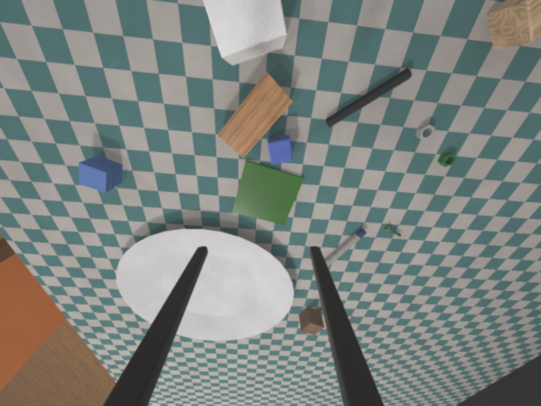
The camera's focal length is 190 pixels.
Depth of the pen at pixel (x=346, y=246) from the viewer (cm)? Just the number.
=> 25.9
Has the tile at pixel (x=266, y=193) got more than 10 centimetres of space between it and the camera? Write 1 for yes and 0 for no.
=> 1
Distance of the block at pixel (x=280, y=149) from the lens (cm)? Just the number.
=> 18.0
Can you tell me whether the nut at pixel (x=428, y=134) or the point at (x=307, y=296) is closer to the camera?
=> nut at pixel (x=428, y=134)
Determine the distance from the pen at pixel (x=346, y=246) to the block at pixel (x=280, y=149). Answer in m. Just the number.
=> 0.164
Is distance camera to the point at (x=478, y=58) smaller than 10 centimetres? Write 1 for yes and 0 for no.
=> 0
